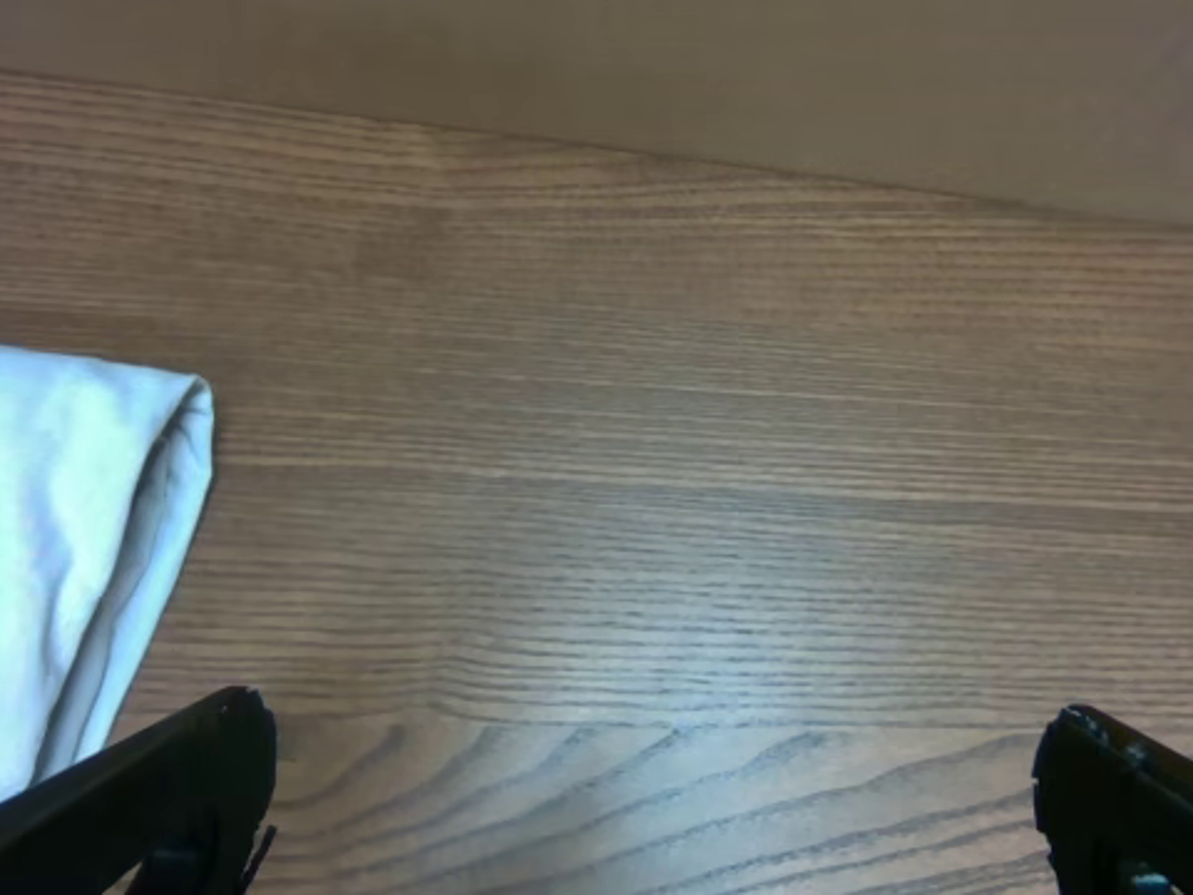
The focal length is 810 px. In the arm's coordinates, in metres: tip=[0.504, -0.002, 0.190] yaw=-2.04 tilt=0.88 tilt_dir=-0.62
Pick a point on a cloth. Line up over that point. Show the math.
Cloth: at (38, 451)
Spot straight below the gripper: (551, 777)
Offset right in the image ≈ -0.157 m
Offset up in the image ≈ 0.083 m
Image right, in the arm's axes = (cos(yaw), sin(yaw)) = (cos(-2.04), sin(-2.04)) = (-0.452, -0.892)
Image up, in the arm's axes = (-sin(yaw), cos(yaw)) = (0.892, -0.452)
Move = offset right · image right + offset up · image up = -0.157 · (-0.452, -0.892) + 0.083 · (0.892, -0.452) = (0.145, 0.103) m
Goal = tip + move = (0.504, -0.002) + (0.145, 0.103) = (0.649, 0.101) m
Distance to move = √(0.145² + 0.103²) = 0.178 m
Lined up before moving (within 0.02 m)? 0.178 ≥ 0.02, so no
